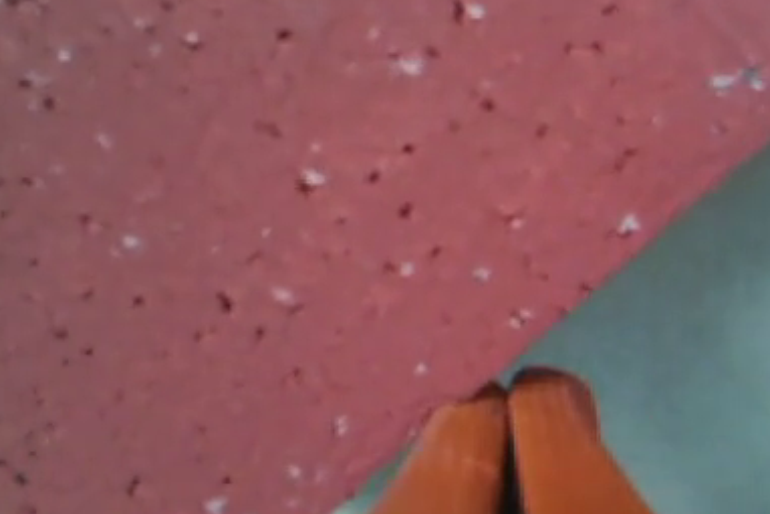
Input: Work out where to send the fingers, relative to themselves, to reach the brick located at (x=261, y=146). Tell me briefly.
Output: I'd say 1.0 inches to the left, 1.5 inches up and 0.1 inches back.
